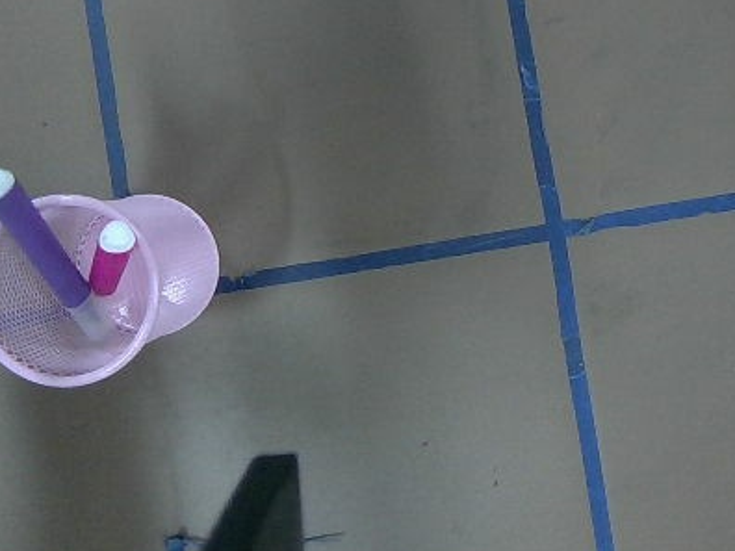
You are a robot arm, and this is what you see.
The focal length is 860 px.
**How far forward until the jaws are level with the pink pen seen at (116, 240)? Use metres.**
Roughly 0.233 metres ahead of the tips.

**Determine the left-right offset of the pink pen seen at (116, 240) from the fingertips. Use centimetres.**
Should be 18.4 centimetres to the left.

